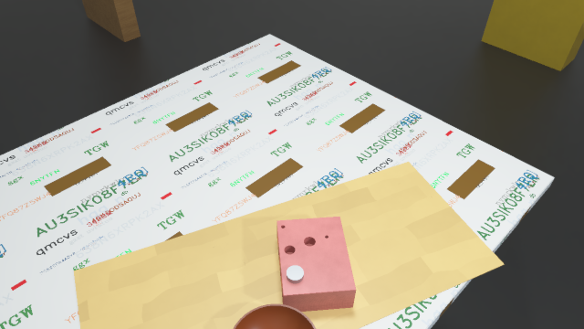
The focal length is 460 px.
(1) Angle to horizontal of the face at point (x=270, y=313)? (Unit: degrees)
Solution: 59 deg.
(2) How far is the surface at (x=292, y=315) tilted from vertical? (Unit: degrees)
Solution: 30 deg.
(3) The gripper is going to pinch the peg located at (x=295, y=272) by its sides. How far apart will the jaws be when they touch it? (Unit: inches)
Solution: 1.1 inches.
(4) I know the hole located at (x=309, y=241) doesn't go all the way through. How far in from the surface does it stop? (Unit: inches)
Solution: 0.7 inches.
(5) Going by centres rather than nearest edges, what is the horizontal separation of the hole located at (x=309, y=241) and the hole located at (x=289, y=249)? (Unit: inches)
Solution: 1.5 inches.
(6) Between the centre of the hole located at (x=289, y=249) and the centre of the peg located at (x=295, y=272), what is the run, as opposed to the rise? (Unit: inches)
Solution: 2.0 inches.
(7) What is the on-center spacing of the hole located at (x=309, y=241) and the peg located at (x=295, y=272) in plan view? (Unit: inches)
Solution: 2.8 inches.
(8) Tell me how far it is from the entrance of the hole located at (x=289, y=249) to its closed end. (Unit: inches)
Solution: 0.7 inches.
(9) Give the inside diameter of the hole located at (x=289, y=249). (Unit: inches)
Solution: 0.7 inches.
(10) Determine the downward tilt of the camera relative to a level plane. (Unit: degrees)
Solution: 43 deg.
